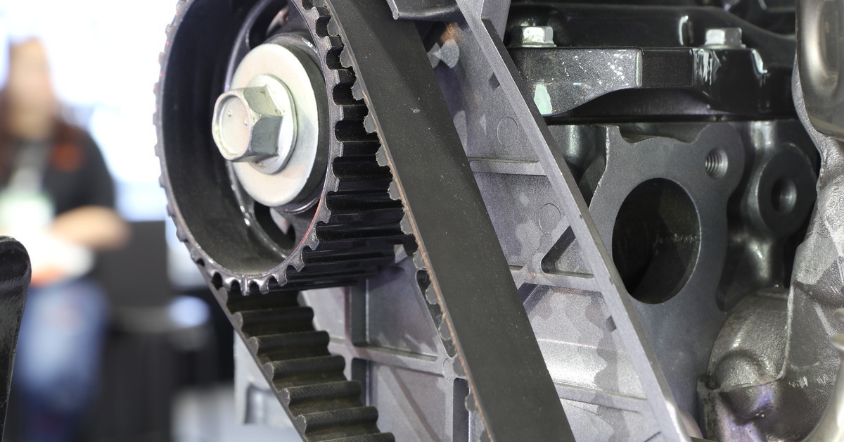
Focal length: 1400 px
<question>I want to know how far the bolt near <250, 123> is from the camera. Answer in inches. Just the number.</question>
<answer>16.0</answer>
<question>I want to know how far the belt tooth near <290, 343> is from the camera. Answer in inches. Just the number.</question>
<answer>17.3</answer>
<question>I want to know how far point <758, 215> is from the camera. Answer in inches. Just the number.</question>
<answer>16.7</answer>
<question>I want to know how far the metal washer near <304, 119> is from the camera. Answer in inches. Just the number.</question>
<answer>16.1</answer>
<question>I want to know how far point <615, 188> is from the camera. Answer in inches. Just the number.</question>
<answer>15.2</answer>
